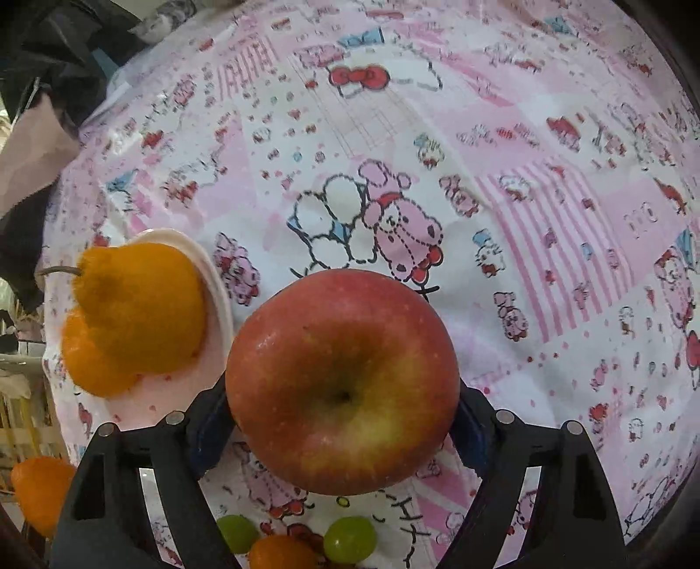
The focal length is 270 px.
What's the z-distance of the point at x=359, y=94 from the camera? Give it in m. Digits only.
0.166
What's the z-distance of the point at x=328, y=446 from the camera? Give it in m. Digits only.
0.072
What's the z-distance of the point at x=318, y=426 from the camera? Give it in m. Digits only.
0.075
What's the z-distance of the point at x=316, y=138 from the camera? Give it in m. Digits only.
0.175
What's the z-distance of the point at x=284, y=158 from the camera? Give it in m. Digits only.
0.181
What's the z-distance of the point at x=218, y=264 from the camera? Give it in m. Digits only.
0.170
